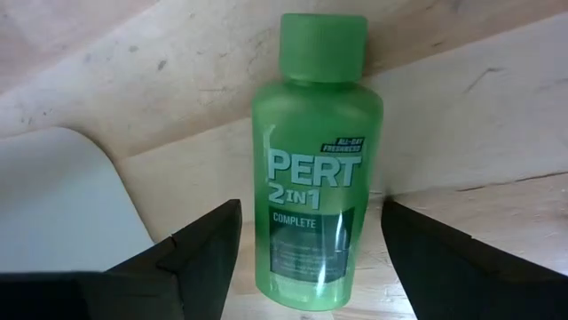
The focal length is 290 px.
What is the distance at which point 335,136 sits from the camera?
0.073 meters

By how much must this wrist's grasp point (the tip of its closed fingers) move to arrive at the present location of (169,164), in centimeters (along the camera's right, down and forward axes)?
(-5.9, -1.8, 1.1)

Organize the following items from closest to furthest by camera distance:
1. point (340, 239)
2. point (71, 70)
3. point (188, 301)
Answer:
point (188, 301)
point (340, 239)
point (71, 70)

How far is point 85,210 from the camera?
111 millimetres

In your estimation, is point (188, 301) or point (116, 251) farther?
point (116, 251)

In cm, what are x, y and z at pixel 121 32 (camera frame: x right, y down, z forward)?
(-5.8, -4.5, 9.9)

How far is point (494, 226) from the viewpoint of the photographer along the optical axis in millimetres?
97

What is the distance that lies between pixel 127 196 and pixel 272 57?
0.305 feet

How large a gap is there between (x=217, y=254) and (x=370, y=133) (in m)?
0.054

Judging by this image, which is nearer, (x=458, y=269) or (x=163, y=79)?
(x=458, y=269)

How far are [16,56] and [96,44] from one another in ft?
0.135

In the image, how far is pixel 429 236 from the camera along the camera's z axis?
7.7 centimetres

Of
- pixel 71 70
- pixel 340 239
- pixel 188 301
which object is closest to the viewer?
pixel 188 301

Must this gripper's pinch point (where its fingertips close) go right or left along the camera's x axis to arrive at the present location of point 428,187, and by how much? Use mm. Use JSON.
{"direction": "right", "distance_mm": 38}

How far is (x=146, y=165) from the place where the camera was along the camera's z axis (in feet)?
0.405

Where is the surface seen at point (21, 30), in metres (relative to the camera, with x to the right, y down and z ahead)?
(-0.101, -0.050, 0.109)

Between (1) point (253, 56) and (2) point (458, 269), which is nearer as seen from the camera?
(2) point (458, 269)

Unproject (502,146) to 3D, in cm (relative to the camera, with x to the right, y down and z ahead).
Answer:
(6.5, -0.5, 8.5)

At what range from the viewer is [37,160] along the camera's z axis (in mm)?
102

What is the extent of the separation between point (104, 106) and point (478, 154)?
13.7cm

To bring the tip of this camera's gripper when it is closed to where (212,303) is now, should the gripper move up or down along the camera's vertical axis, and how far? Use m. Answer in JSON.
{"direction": "down", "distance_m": 0.019}

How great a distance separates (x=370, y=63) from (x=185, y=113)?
0.067 meters

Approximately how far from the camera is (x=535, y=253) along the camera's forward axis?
0.319 feet

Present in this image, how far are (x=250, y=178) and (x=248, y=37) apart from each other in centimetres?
5.1

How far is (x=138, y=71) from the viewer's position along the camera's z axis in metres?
0.104

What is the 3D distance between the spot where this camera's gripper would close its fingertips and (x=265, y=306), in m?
0.069

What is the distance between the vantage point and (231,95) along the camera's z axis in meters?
0.099
